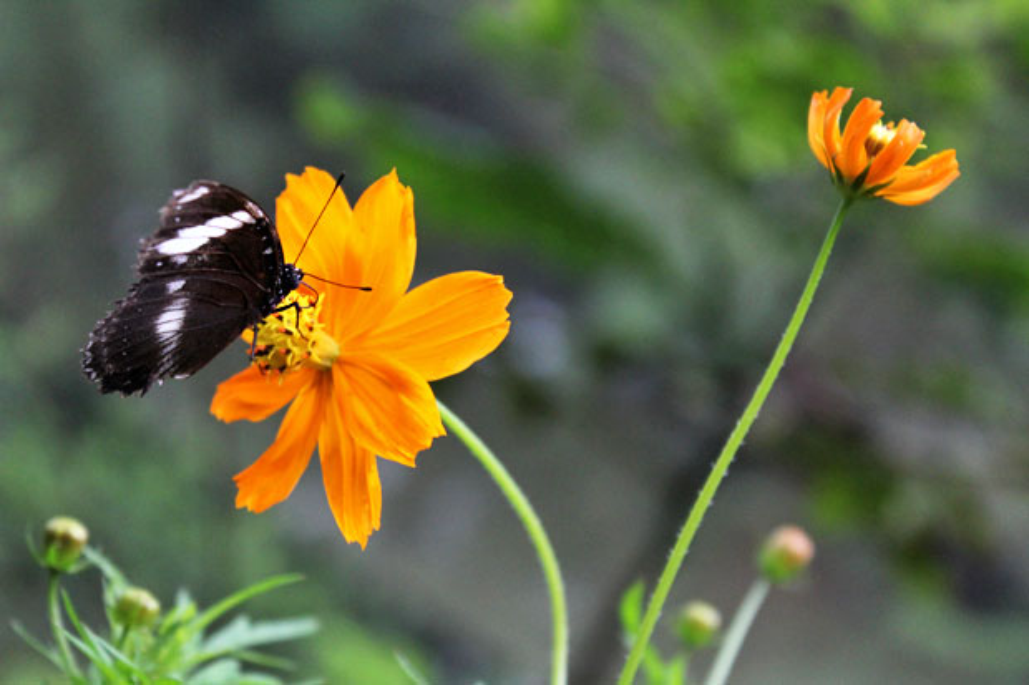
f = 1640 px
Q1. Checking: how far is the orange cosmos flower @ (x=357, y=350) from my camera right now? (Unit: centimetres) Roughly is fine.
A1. 26 centimetres

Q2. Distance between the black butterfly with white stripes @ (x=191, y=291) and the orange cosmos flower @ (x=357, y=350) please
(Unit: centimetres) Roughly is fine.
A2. 3 centimetres

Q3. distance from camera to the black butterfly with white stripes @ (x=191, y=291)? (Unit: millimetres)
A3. 264 millimetres

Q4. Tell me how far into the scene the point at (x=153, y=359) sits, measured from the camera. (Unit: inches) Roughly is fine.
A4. 10 inches

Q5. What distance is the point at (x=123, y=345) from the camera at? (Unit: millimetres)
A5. 258 millimetres

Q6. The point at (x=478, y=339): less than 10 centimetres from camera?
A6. Nope

